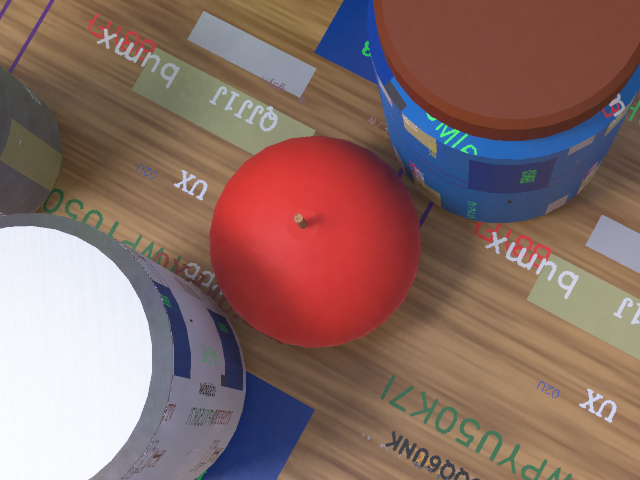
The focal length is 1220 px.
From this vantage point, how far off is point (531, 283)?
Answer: Point (531, 283) sits 38.9 centimeters from the camera.
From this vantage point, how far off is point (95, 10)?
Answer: Point (95, 10) sits 42.1 centimeters from the camera.
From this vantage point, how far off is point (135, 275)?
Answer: Point (135, 275) sits 29.2 centimeters from the camera.
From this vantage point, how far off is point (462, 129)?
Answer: Point (462, 129) sits 29.2 centimeters from the camera.
